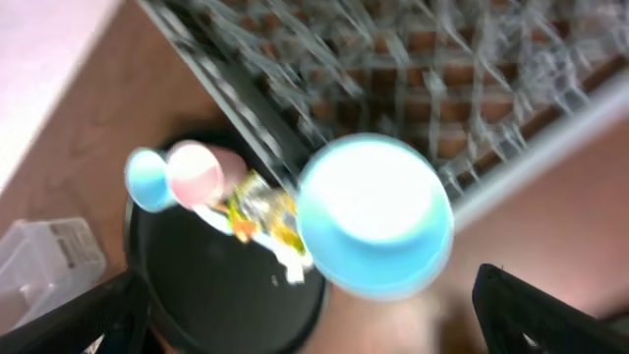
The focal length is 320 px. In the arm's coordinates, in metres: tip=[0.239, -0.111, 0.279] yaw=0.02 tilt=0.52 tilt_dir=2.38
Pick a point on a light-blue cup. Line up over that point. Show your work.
Light-blue cup: pixel (376, 220)
Spot straight below the gripper: (398, 201)
Error right in the picture ≈ -0.019 m
Error up in the picture ≈ -0.019 m
Picture right, in the arm's axes = (cos(yaw), sin(yaw)) = (cos(0.02), sin(0.02)) = (1.000, 0.020)
Picture up, in the arm's axes = (-sin(yaw), cos(yaw)) = (-0.020, 1.000)
Move = error right * picture right + error up * picture up = -0.019 * (1.000, 0.020) + (-0.019) * (-0.020, 1.000) = (-0.019, -0.019) m
New position = tip + move = (0.239, -0.111) + (-0.019, -0.019) = (0.220, -0.130) m
Distance to move = sqrt((-0.019)^2 + (-0.019)^2) = 0.027 m
Lined up already (within 0.02 m)? 0.027 >= 0.02, so no
